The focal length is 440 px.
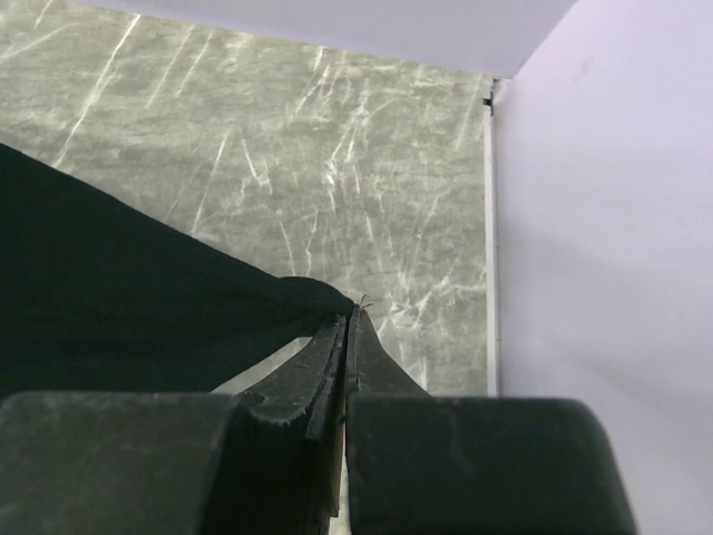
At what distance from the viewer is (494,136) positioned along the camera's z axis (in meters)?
0.434

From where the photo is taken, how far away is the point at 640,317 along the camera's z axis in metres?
0.269

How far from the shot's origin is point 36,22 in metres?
0.362

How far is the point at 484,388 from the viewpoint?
37.8cm

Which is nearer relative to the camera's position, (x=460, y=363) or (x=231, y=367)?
(x=231, y=367)

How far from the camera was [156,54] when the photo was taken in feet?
1.239

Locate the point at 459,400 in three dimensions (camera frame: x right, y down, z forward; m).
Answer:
(0.007, 0.011, 0.034)

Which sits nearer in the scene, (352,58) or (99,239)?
(99,239)

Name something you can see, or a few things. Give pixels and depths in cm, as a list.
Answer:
- white wall (602, 223): 30.9 cm

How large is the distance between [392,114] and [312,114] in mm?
76

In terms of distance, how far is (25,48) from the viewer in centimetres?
35.6

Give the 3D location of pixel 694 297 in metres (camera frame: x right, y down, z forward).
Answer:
(0.179, 0.017, 0.235)

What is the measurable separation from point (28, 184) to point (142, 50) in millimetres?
148

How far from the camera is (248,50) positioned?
0.396 m

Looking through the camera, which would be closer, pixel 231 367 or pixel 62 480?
pixel 62 480

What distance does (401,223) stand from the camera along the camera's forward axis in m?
0.393

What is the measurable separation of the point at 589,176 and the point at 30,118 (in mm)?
439

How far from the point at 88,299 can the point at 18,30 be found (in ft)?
0.794
